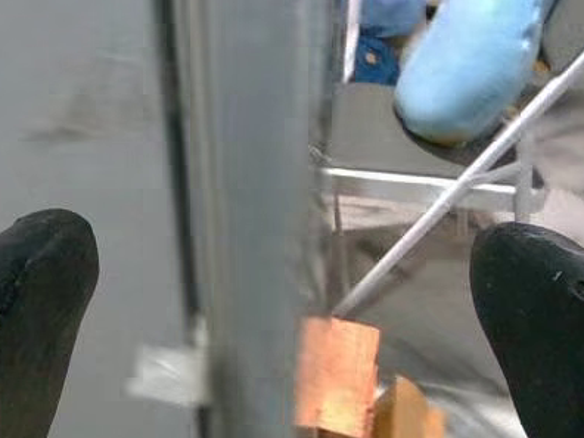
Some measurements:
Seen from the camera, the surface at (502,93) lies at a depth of 33.9 in.
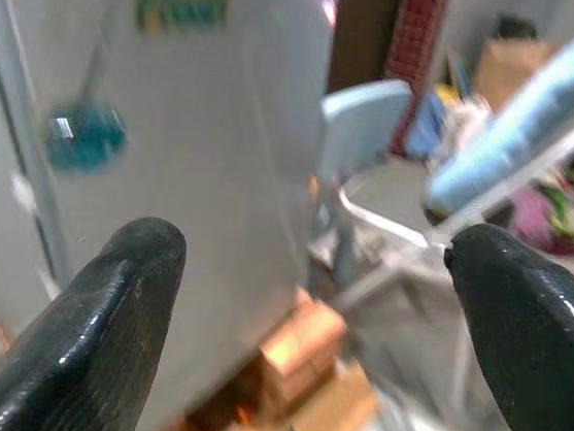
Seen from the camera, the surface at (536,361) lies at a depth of 2.8 in.
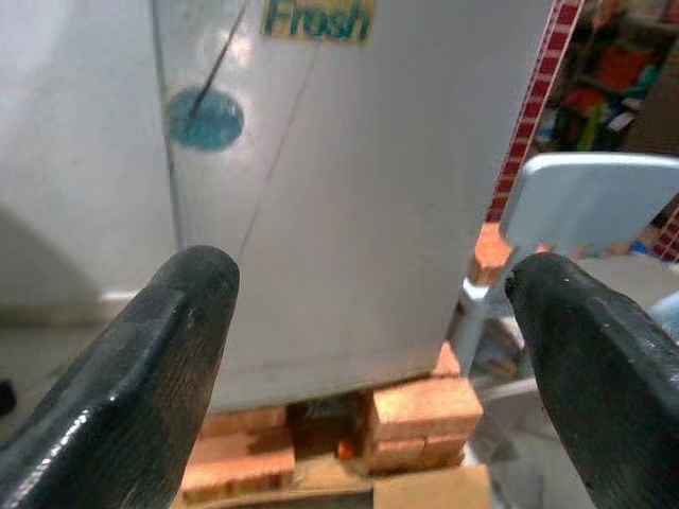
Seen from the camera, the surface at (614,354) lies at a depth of 2.6 in.
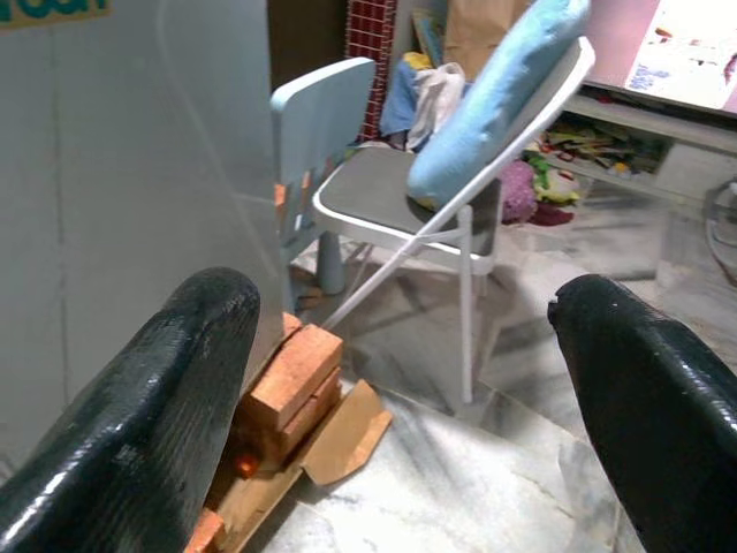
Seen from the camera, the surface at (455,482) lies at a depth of 35.2 in.
